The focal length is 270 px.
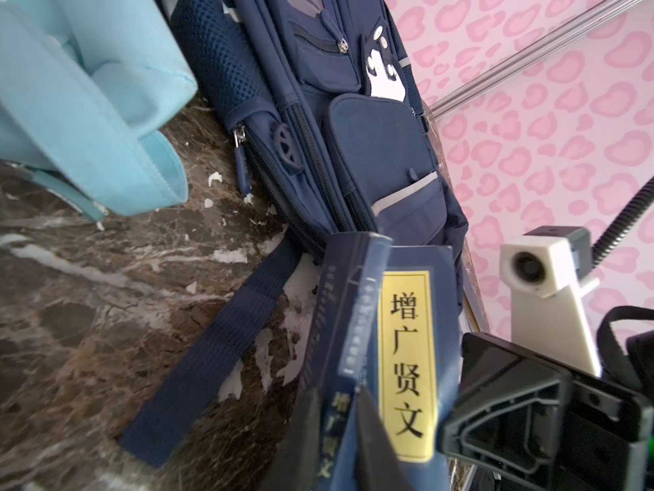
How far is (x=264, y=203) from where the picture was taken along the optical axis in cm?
21.3

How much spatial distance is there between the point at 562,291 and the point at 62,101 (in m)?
0.236

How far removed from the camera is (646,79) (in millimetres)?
559

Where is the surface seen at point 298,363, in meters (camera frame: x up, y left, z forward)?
(-0.079, 0.020, 0.199)

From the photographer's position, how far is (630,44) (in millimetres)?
577

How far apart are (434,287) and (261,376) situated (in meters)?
0.117

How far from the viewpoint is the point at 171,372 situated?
0.456 ft

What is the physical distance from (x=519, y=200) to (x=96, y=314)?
33.42 inches

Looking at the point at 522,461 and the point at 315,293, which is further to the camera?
the point at 315,293

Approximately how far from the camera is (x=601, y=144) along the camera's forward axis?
23.78 inches

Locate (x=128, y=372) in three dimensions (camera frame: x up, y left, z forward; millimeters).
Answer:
(-54, 89, 127)

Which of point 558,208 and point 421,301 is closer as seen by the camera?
point 421,301

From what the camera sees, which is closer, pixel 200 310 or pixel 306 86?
pixel 200 310

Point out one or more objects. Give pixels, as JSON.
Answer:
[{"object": "yellow title label", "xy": [409, 348]}]

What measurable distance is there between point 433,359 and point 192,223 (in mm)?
153

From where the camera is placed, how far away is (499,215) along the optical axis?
72.7cm

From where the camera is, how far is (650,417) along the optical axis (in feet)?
0.451

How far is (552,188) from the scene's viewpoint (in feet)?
2.160
